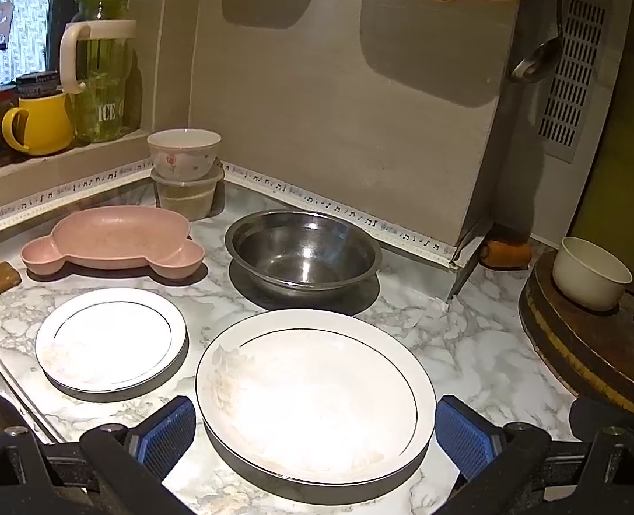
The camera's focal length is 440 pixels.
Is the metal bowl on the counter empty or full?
The metal bowl is empty.
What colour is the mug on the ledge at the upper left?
The mug is yellow.
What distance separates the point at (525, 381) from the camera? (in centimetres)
Around 44.5 centimetres
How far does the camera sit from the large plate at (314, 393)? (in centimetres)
Around 36.7 centimetres
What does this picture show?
A robot gripper reaches over a marble-patterned kitchen counter holding plates, bowls, a pink dish and a round wooden board, with a pitcher and a mug on a ledge behind.
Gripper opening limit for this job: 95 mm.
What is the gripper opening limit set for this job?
The gripper opening limit is 95 mm.
